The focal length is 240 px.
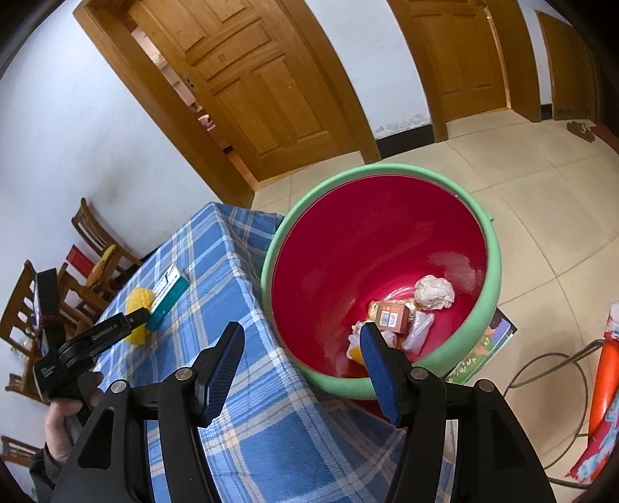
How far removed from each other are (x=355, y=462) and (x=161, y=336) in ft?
0.827

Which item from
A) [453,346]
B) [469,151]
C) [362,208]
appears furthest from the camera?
[469,151]

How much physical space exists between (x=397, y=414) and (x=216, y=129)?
182.5 cm

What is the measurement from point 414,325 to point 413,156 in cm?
109.0

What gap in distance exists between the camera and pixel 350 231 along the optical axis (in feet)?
1.060

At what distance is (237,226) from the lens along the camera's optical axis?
453mm

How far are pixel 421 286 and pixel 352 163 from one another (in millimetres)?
1144

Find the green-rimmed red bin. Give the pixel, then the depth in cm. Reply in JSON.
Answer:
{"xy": [491, 248], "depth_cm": 13.8}

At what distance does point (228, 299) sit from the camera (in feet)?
0.746

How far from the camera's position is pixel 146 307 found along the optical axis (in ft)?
0.820

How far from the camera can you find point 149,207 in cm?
139.0

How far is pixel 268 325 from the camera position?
0.626 ft

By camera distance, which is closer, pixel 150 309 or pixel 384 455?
pixel 384 455

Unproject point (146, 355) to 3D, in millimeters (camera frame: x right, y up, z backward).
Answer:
(-201, -115, -240)

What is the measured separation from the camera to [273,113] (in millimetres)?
1248

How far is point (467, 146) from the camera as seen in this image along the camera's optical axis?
960 millimetres

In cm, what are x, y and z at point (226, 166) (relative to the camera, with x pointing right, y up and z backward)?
(-49.6, 62.7, -138.2)

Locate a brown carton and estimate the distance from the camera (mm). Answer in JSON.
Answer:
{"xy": [393, 315], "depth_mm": 340}

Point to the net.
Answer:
[137,300]

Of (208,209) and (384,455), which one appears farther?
(208,209)
